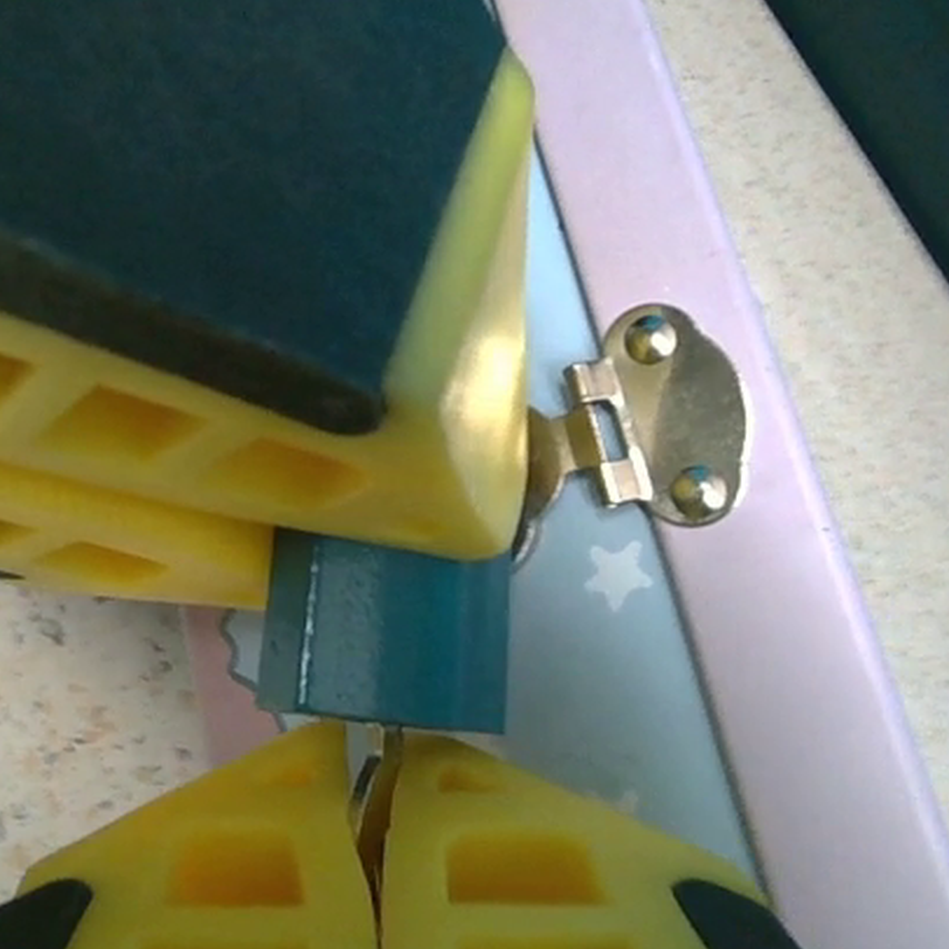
1. To switch this shot from landscape to portrait, suppose you rotate it a quarter turn to the left, counterclockwise. Would the key at pixel x=370, y=760 then sit above or below the hasp at pixel x=667, y=414?
below
2. Which is horizontally closer to the image's left edge, the key at pixel x=370, y=760 or the hasp at pixel x=667, y=414?
the key
